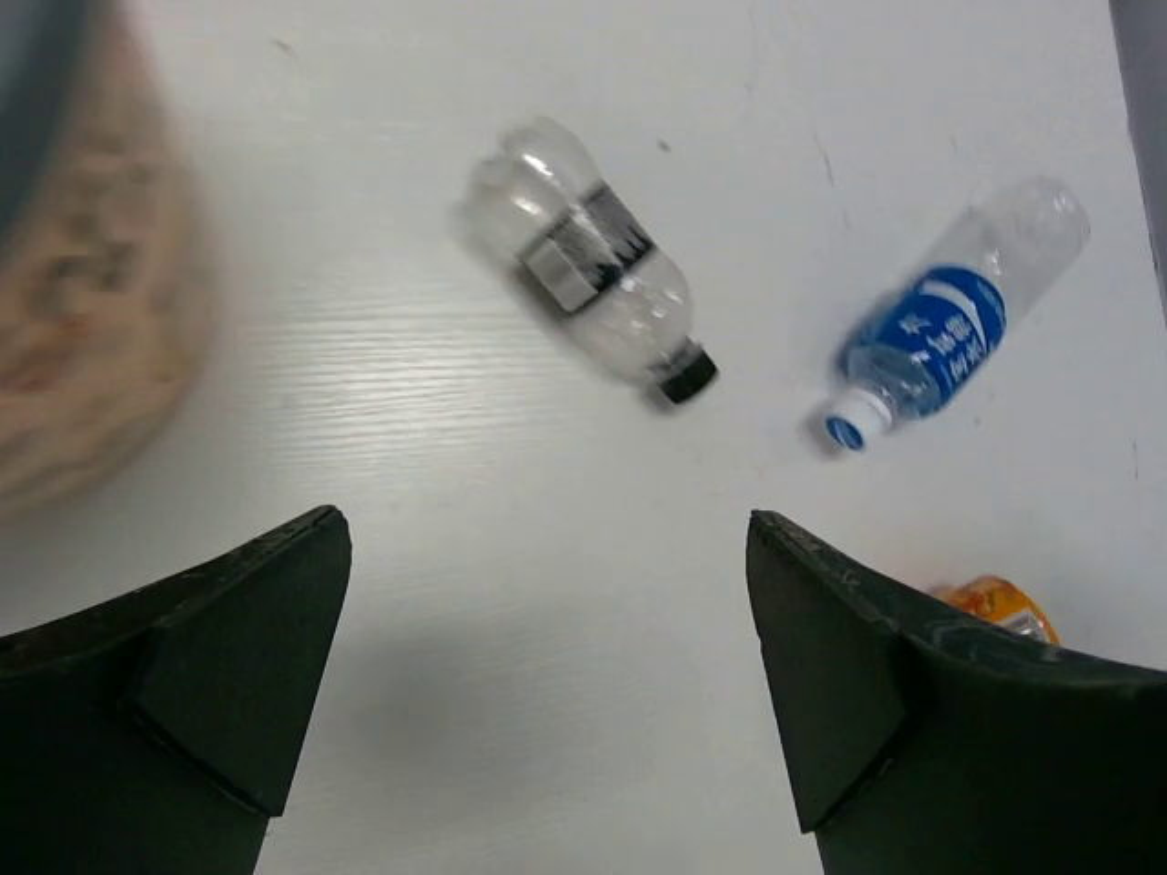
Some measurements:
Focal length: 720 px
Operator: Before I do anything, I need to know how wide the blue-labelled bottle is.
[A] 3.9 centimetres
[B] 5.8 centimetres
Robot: [B]
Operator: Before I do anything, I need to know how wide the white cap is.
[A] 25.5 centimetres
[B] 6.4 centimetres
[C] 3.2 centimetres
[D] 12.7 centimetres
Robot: [C]
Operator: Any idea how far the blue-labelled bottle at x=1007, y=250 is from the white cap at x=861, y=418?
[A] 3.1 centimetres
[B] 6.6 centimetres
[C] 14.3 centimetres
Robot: [C]
